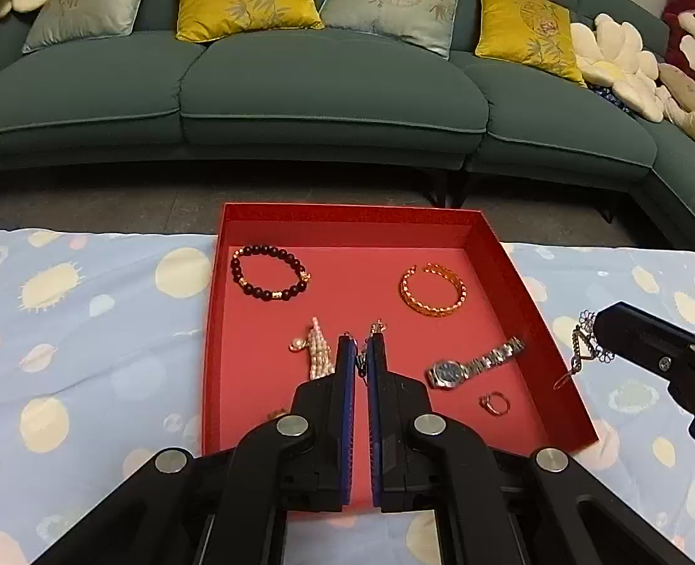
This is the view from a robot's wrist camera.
Measured from the camera, the surface at (269, 233) is 33.6 cm away.
Measured from the camera, the surface at (258, 283) is 31.8 cm away.
Measured from the camera, the surface at (259, 309) is 30.2 cm away.
Measured from the camera, the surface at (345, 442) is 8.2 cm away.
Measured from the camera, the surface at (253, 179) is 106.4 cm away.
Measured from the camera, the surface at (57, 278) is 28.3 cm away.
